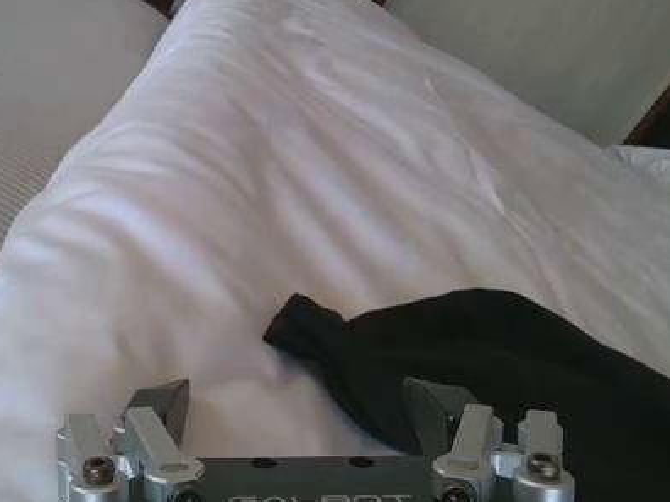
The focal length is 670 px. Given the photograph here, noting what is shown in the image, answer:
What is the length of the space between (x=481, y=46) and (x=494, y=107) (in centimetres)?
254.0

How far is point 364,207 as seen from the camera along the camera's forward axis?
44.1 centimetres

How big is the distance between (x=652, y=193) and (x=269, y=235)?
942 mm

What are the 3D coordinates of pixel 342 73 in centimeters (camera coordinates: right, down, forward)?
(0.8, -20.2, 76.1)

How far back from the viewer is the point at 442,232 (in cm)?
46.8

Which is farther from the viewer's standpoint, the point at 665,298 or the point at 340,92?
the point at 340,92

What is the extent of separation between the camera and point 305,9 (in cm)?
100.3

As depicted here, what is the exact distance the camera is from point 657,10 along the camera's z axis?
3378mm

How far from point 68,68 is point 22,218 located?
555mm

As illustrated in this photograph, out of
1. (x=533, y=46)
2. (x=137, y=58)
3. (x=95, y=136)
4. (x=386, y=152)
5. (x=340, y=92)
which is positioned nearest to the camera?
(x=95, y=136)

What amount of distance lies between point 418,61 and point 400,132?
0.456 metres

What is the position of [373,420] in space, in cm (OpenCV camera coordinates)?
(1.4, 6.2, 24.9)

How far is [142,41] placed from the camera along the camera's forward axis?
1075 millimetres

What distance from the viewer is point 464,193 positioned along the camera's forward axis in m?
0.577

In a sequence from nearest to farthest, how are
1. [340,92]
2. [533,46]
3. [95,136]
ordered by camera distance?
[95,136] < [340,92] < [533,46]

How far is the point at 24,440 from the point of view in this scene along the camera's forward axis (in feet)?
0.575

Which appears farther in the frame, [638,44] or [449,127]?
[638,44]

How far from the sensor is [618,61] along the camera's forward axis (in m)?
3.483

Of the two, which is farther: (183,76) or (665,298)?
(665,298)

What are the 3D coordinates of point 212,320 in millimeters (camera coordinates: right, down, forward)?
(-48, 27, 259)

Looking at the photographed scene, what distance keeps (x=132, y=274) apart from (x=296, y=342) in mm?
72

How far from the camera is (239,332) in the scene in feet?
0.857

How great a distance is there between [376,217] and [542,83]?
10.964 feet
